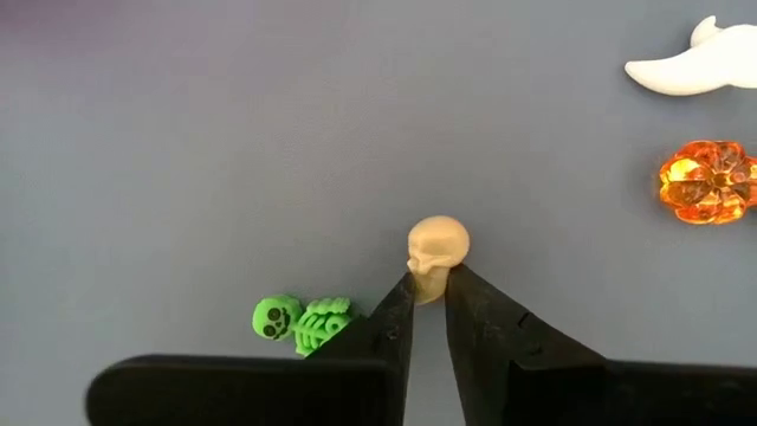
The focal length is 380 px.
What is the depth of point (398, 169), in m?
0.114
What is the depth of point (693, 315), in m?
0.112
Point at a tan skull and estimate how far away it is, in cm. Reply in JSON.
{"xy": [438, 246], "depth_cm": 9.9}
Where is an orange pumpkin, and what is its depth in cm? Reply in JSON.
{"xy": [707, 181], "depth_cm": 10.2}
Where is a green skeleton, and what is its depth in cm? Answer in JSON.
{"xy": [301, 324], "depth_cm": 10.2}
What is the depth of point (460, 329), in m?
0.085
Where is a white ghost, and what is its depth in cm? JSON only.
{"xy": [693, 69], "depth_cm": 10.5}
